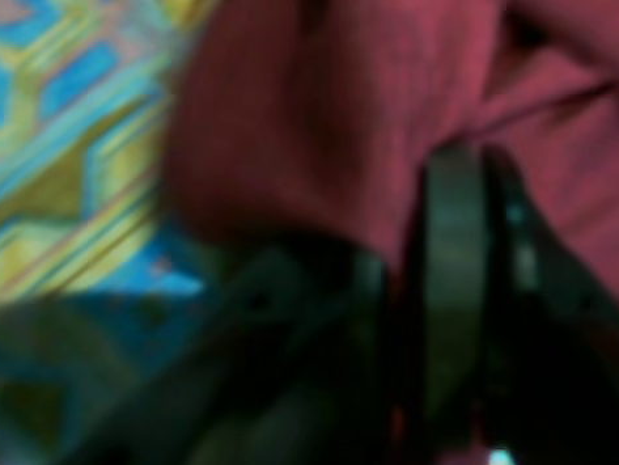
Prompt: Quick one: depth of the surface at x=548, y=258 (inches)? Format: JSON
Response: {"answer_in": 3.6}

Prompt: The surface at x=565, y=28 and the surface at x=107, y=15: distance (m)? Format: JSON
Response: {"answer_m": 0.107}

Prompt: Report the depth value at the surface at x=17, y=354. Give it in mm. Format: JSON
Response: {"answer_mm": 180}

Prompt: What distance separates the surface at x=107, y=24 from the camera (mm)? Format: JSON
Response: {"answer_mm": 178}

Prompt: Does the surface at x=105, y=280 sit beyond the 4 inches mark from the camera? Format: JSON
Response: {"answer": true}

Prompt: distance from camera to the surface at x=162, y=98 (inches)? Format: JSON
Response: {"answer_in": 7.0}

